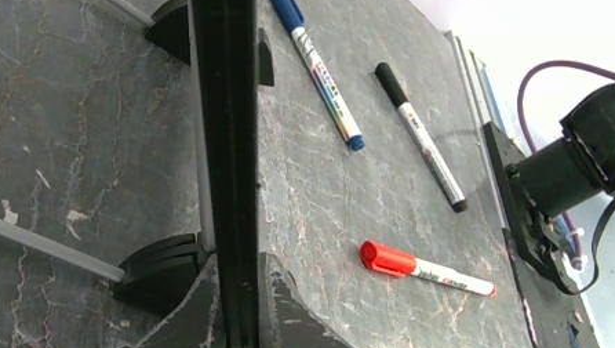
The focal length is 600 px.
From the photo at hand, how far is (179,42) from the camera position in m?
0.303

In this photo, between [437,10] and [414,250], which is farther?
[437,10]

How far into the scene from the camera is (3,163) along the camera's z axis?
0.195 meters

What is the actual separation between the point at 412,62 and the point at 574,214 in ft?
0.867

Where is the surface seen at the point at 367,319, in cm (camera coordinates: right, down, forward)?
(2.9, 7.4, 30.4)

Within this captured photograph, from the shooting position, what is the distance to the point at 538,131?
2.879 ft

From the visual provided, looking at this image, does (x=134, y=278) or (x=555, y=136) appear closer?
(x=134, y=278)

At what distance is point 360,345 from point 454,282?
4.86 inches

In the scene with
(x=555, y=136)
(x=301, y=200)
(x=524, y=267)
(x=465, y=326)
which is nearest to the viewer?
(x=301, y=200)

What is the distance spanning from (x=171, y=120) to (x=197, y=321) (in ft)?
0.626

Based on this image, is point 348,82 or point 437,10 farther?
point 437,10

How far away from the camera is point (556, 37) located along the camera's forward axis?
84.7cm

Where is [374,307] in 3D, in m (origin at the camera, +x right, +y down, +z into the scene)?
(0.034, 0.070, 0.316)

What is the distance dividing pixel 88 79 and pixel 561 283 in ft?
1.477

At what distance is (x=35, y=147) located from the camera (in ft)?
0.686

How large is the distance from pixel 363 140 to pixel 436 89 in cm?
25.8

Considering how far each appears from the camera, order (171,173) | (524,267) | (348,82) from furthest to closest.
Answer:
(524,267) > (348,82) > (171,173)

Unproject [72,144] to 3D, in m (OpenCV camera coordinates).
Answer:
(-0.091, -0.011, 0.223)

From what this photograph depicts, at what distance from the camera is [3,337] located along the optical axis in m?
0.163

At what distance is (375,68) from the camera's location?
523 millimetres

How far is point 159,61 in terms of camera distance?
29.6cm

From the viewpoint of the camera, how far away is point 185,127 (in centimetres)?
28.1

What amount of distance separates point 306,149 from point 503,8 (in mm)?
563
